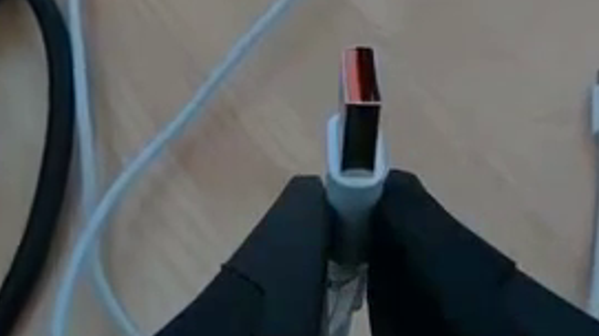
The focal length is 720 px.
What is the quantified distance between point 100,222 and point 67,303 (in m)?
0.03

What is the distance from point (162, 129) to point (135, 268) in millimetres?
51

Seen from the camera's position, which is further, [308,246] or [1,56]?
[1,56]

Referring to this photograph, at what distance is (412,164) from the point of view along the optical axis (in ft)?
0.83

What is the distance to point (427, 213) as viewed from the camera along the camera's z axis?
91mm

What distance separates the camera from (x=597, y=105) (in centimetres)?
25.8

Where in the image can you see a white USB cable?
[102, 158]

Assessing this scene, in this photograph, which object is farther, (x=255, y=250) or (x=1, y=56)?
(x=1, y=56)

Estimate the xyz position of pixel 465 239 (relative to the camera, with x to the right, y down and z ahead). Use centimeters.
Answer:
(1.9, 0.8, 8.4)

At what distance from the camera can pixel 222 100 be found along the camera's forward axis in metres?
0.27

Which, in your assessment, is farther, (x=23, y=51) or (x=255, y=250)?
(x=23, y=51)

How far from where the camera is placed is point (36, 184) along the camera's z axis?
0.25 metres

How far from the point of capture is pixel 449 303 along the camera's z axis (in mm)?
69

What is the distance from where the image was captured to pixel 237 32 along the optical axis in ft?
0.91

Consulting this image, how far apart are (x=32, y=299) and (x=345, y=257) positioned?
168 millimetres

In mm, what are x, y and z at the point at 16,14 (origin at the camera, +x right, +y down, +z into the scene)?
(-113, -61, 279)

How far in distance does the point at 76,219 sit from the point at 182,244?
0.04m

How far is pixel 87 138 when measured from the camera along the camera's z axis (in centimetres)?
25.2
